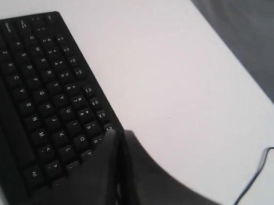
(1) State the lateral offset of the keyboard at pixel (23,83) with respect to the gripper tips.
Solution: left 4.3 in
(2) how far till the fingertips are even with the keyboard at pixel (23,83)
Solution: ~6.9 in
